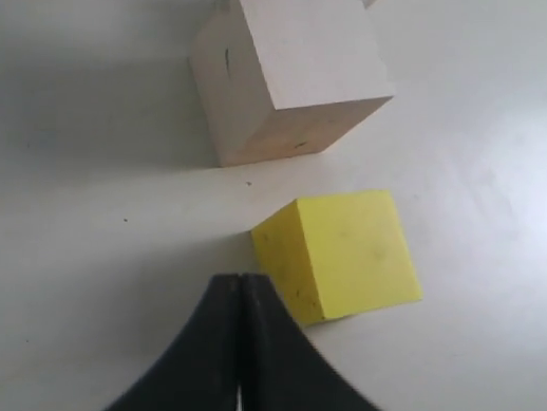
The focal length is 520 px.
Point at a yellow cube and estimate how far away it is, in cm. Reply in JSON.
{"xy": [334, 256], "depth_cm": 25.7}
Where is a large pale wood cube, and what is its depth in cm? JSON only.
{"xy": [289, 71], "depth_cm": 26.4}
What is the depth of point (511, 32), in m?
0.486
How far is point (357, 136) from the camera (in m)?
0.372
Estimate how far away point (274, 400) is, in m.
0.070
